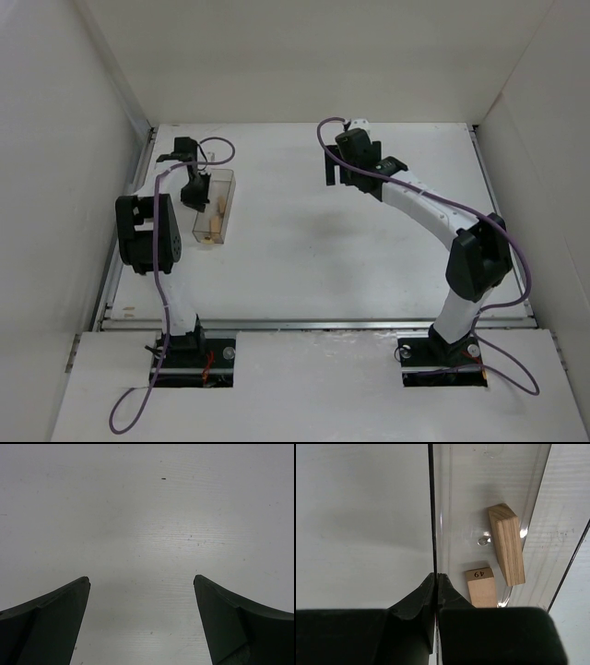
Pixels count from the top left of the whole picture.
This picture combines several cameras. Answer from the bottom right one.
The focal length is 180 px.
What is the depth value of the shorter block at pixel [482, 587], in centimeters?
About 16.8 cm.
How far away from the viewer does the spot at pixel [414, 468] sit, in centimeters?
Its depth is about 13.1 cm.
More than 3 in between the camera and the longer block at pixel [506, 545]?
yes
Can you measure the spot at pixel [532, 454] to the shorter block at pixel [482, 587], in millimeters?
I'd say 112 mm.
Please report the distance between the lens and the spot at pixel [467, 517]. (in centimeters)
The depth is 15.0 cm.
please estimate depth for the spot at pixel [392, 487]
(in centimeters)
The camera is 13.8 cm from the spot at pixel [392, 487].
